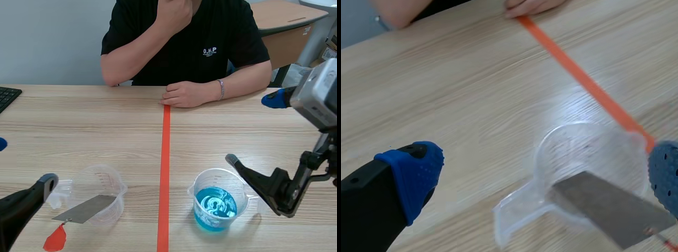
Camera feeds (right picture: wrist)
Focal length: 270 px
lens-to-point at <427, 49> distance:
0.474 meters.
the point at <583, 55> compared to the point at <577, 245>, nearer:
The point at <577, 245>.
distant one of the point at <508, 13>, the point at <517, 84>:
The point at <508, 13>.
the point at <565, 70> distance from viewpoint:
0.406 meters.
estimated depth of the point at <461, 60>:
0.447 meters.
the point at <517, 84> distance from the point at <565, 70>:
0.076 meters.
